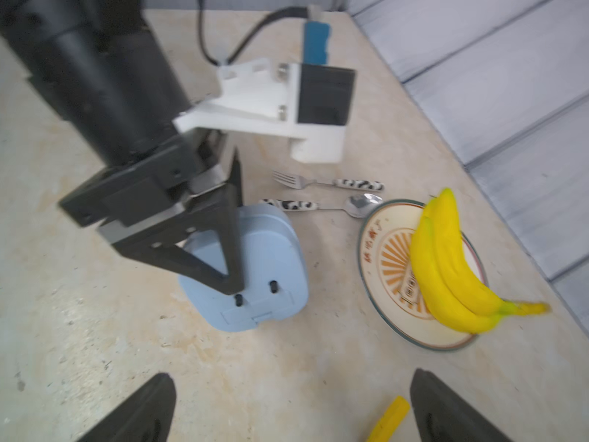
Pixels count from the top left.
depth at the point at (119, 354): 22.7 cm
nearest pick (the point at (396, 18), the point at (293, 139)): The point at (293, 139)
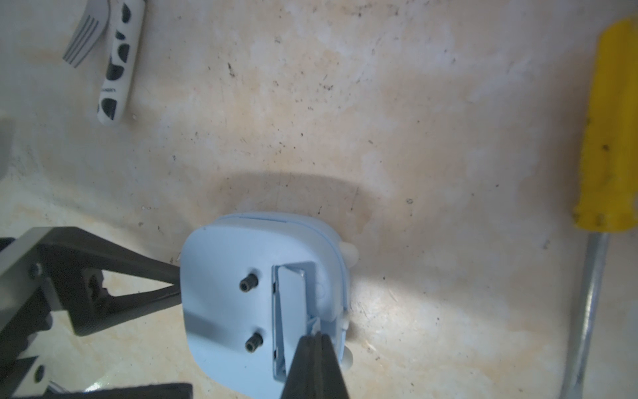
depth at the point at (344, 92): 11.7 cm
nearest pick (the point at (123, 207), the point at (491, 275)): The point at (491, 275)
